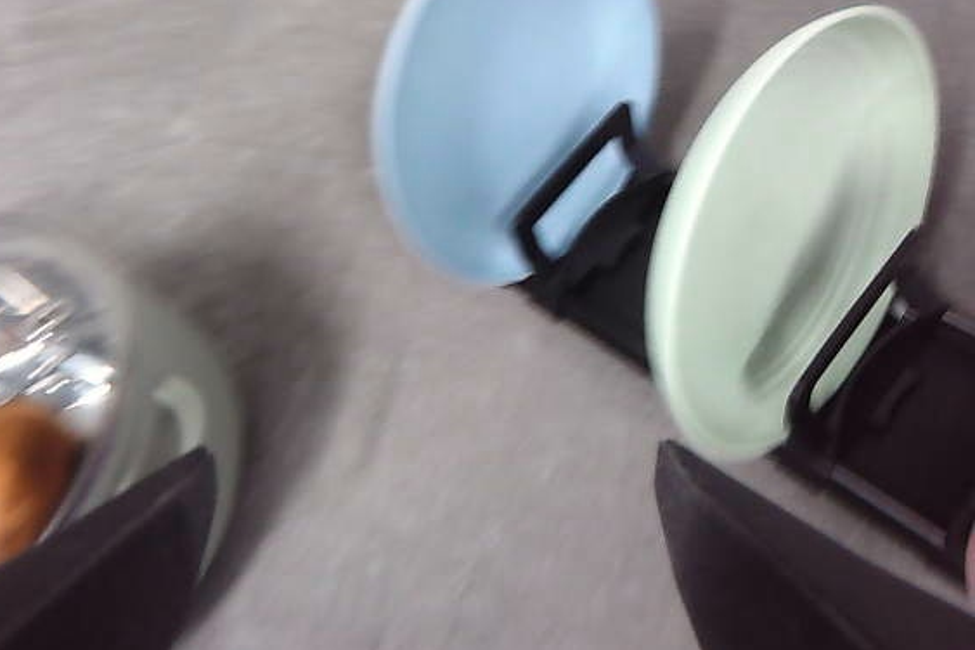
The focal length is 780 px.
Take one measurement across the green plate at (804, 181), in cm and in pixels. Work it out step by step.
Real span ≈ 19.3 cm
Opposite edges: (668, 403), (907, 19)
Span in pixels = sqrt((907 - 668)^2 + (403 - 19)^2) = 452 px
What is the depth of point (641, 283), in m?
0.47
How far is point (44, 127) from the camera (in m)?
0.72
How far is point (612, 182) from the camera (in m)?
0.49
